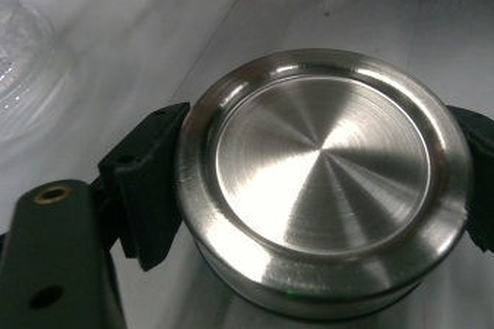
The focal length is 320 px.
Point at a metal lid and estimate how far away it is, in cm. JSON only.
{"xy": [325, 158], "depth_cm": 8.0}
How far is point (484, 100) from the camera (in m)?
0.13
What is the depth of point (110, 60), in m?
0.14
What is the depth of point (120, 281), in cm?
9.8
